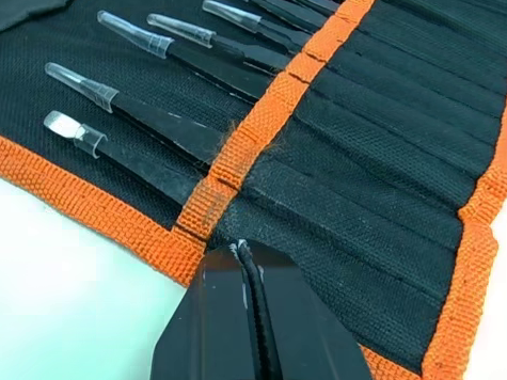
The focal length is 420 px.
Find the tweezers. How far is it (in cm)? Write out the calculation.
Pixel: (239, 82)
Edges: (112, 30), (264, 91)
Size in pixels = √((264 - 112)² + (91 - 30)²) = 164 px
Physical size ≈ 5.7 cm
Depth = focal length · physical size / size in pixels = 420 · 5.7 / 164 = 14.6 cm
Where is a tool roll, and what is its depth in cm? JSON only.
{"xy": [382, 146], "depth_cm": 12.7}
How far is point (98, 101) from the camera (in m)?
0.125
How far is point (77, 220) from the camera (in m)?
0.109
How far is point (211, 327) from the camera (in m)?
0.066
